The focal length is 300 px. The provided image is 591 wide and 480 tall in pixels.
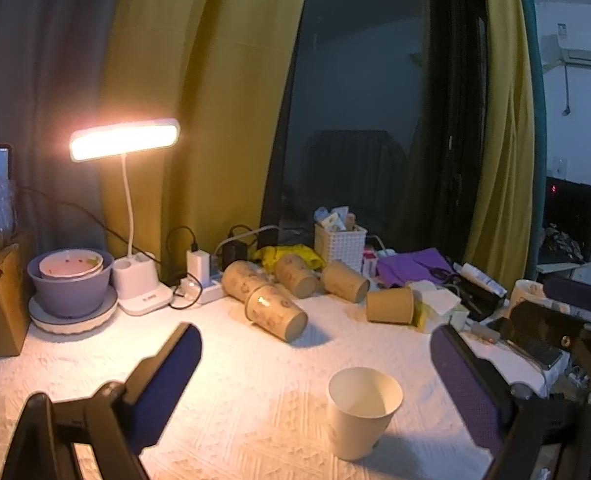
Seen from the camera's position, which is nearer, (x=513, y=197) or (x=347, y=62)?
(x=347, y=62)

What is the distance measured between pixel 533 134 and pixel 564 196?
782mm

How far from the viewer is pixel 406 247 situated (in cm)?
129.5

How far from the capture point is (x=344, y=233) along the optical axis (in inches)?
26.92

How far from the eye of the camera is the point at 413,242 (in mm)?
1322

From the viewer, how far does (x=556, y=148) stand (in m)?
1.441

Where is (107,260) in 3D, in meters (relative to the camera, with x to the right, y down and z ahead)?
(-0.334, 0.033, 0.455)

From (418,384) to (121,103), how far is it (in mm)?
631

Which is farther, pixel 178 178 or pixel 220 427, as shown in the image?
pixel 178 178

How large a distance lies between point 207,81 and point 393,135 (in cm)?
79.4

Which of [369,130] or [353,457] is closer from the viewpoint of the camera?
[353,457]

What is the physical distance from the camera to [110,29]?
1.093 ft

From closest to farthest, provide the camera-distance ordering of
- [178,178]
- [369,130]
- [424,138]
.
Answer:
[178,178] → [369,130] → [424,138]

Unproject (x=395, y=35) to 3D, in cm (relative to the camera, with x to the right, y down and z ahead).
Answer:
(38.7, -83.4, 95.8)

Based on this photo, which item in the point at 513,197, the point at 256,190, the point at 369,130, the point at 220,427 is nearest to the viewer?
the point at 220,427

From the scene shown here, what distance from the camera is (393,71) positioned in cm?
98.6

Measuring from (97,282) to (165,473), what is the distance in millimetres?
314

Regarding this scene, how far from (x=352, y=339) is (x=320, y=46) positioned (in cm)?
77.0

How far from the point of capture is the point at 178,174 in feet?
1.797

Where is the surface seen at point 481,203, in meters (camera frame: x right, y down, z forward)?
(0.779, -0.158, 1.081)

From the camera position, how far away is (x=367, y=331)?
49.3 cm

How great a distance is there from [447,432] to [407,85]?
1222 millimetres

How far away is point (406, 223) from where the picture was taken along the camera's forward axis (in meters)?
1.287
